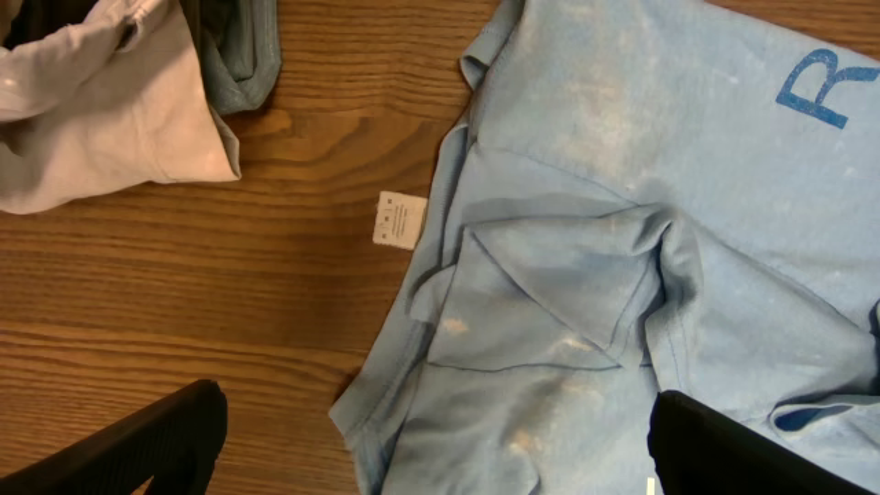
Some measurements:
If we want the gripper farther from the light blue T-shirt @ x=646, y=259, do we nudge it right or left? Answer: Left
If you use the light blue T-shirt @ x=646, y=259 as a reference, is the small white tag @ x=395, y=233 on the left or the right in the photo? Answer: Left
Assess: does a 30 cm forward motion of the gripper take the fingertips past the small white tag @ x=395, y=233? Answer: Yes
